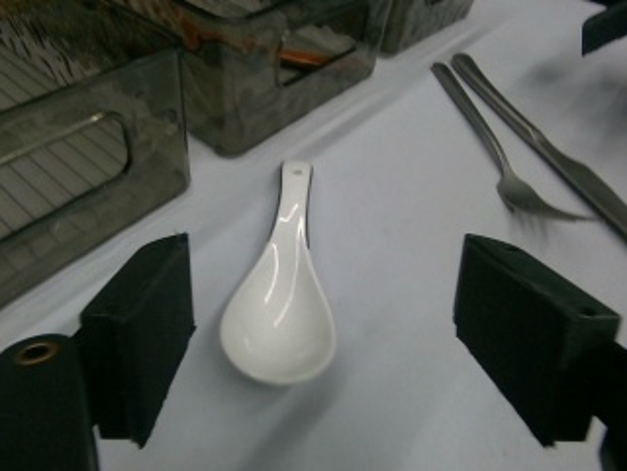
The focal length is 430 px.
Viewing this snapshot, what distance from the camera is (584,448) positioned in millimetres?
163

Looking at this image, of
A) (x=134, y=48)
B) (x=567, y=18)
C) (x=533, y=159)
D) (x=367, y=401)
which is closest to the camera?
(x=367, y=401)

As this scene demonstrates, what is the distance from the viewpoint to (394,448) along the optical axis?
0.15 m

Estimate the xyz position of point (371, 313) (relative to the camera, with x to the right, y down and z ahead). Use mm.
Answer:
(25, 34, 187)

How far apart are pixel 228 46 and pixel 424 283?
0.14 m

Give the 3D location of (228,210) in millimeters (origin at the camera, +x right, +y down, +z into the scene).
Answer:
(-43, -12, 213)

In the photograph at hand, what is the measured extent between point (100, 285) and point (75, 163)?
0.08 m

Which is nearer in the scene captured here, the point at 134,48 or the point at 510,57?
the point at 134,48

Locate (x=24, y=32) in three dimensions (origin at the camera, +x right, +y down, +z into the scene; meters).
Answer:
(-0.180, -0.126, 0.252)

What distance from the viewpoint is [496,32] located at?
0.39 m

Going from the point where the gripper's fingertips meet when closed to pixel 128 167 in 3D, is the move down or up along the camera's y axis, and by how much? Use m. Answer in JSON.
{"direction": "up", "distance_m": 0.036}

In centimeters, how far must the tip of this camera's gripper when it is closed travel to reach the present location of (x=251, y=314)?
6.2

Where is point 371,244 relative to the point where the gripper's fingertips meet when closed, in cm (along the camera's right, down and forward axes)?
(2.5, -0.3, 9.8)

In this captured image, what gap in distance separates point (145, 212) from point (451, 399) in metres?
0.16

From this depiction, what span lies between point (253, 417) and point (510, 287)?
0.354 feet

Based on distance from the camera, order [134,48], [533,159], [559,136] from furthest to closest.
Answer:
[559,136] > [533,159] > [134,48]

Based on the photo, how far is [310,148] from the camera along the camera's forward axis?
0.25 m

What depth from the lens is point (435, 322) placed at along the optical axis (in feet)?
0.62

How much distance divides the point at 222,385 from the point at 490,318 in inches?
4.21

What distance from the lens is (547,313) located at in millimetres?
71

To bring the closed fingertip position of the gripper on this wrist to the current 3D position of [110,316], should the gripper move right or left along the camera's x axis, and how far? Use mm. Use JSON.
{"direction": "left", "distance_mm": 35}

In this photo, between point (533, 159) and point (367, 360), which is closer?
point (367, 360)

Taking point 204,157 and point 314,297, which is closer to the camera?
point 314,297

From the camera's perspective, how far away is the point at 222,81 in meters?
0.20

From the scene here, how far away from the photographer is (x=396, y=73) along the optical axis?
32.3 cm

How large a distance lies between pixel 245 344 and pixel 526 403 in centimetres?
9.8

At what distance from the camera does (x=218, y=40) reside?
0.18 m
